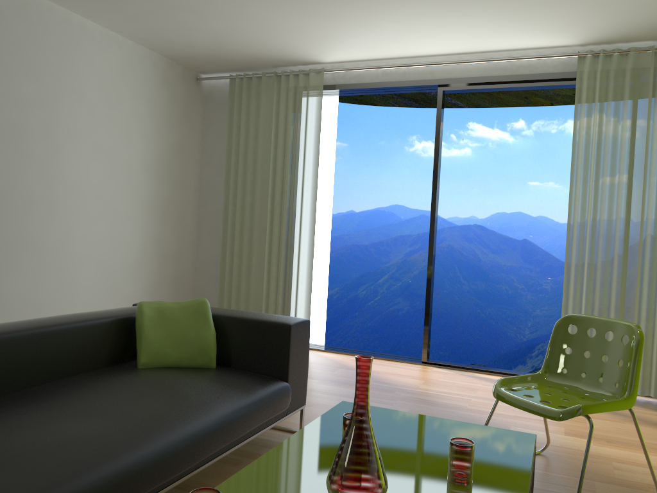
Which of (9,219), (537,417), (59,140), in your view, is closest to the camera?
(537,417)

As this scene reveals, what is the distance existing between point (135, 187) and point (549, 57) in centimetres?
359

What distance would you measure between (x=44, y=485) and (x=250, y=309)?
12.8 ft

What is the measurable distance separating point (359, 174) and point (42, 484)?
9887 mm

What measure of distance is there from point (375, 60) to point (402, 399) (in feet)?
9.52

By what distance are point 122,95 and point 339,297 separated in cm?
699

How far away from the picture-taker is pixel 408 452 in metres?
1.94

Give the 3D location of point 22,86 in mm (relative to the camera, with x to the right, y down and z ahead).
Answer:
(-2100, -1099, 3907)

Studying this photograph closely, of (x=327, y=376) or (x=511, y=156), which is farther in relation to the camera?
(x=511, y=156)

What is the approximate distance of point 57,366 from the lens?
2.46m

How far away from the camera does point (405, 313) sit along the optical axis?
1114 cm

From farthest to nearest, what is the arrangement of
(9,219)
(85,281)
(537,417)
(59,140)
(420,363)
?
(420,363), (85,281), (59,140), (9,219), (537,417)

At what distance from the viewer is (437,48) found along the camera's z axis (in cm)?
460

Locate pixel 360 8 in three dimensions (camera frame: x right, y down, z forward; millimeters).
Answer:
(222, -1626, 3891)

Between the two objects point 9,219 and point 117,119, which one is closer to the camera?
point 9,219

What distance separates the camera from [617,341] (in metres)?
2.58

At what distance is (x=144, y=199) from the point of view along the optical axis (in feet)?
16.7

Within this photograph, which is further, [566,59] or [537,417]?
[566,59]

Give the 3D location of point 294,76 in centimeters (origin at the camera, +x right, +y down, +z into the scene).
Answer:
(-32, -159, 531)

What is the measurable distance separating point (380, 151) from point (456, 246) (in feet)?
7.73

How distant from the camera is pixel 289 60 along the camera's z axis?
16.8 ft

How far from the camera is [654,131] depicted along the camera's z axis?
13.7 ft

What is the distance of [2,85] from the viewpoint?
3771mm
